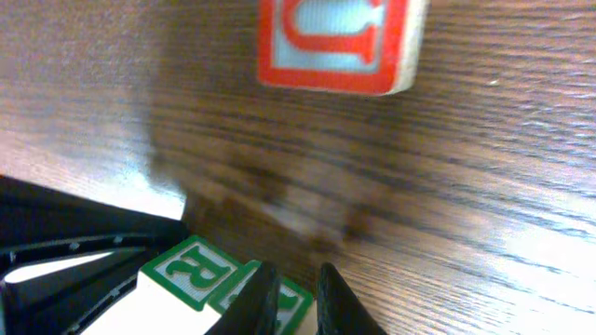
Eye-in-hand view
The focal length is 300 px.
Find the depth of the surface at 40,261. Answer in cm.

8.6 centimetres.

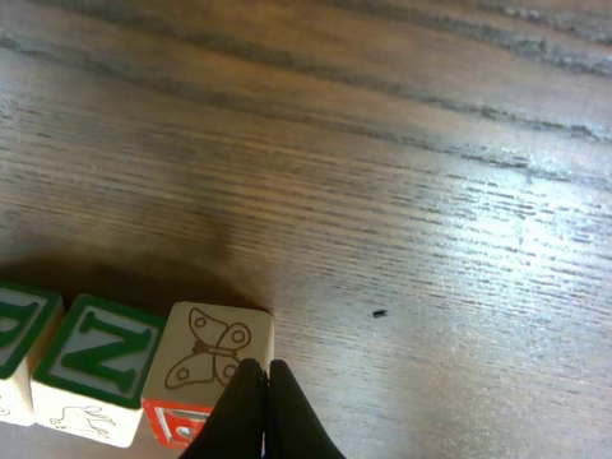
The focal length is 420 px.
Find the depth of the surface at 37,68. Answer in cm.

7.4 centimetres.

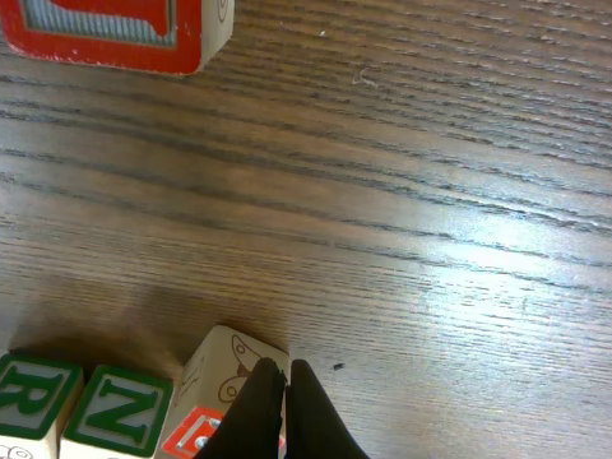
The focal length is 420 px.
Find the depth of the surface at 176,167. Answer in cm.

10.5 centimetres.

